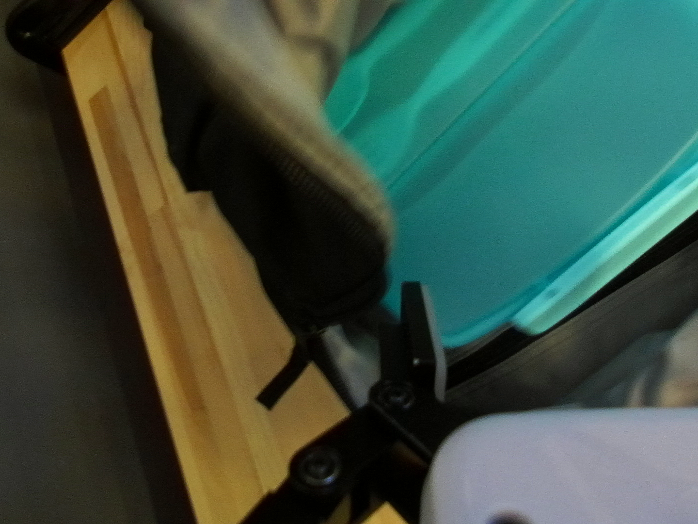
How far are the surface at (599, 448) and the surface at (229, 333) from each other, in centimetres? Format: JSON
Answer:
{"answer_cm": 35.3}
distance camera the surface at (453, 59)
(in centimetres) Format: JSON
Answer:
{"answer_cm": 23.2}
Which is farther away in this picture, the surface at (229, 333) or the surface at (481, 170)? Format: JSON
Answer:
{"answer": "surface at (229, 333)"}
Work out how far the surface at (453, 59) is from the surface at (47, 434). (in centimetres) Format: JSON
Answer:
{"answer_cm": 52.1}
